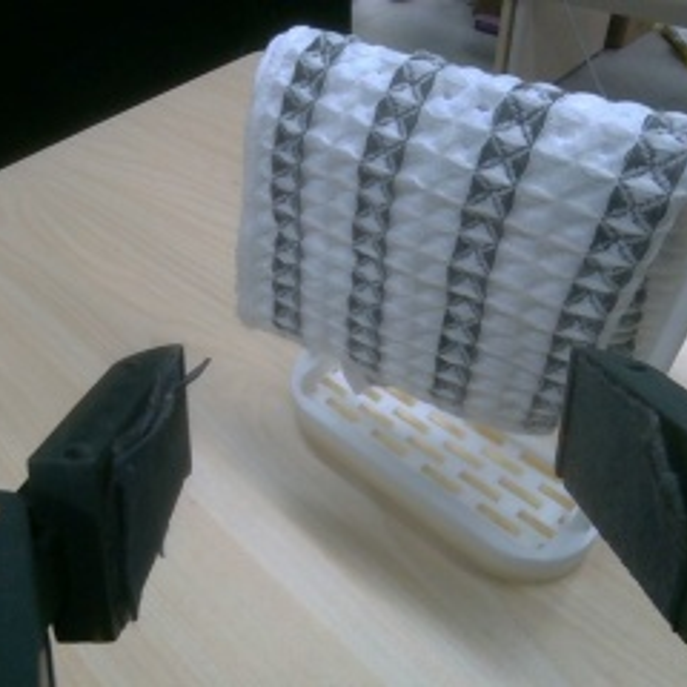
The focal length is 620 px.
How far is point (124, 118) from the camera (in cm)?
59.5
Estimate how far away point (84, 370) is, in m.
0.38
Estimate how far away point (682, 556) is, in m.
0.07
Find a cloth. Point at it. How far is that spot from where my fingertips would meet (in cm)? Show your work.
Where the fingertips would meet: pixel (365, 379), depth ≈ 11.2 cm
Cloth: pixel (468, 196), depth ≈ 17.6 cm
Forward = object depth - fingertip depth = 17.6 - 11.2 = 6.4 cm
Right of the fingertips ≈ 3.4 cm
Down from the fingertips ≈ -4.8 cm
Total distance = √(forward² + right² + down²) = √(6.4² + 3.4² + (-4.8)²) = 8.7 cm
